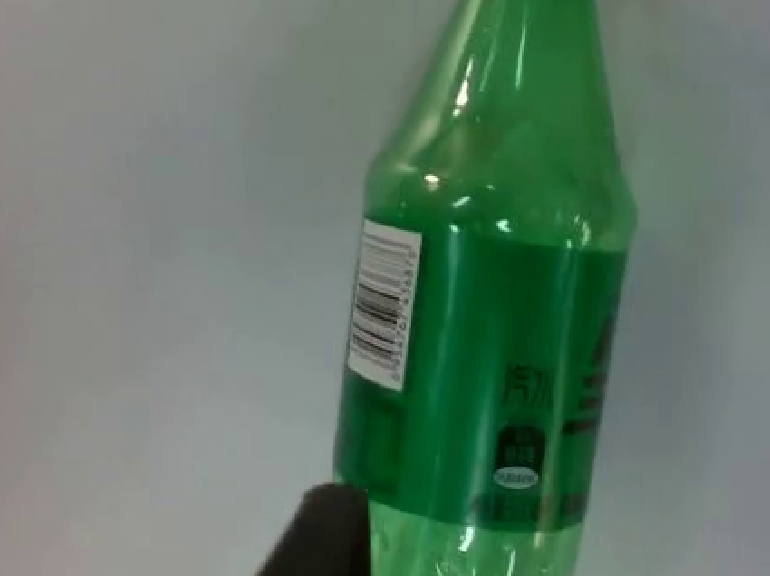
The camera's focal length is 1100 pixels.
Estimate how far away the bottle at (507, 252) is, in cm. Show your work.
Real size ≈ 5.7 cm
Edges: (363, 235), (624, 266)
Size in the image = √((624 - 363)² + (266 - 235)²) = 263 px
Depth = focal length × real size / size in the image = 1100 × 5.7 / 263 = 23.8 cm
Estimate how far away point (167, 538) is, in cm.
29.6
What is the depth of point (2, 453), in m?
0.295
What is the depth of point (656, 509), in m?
0.291
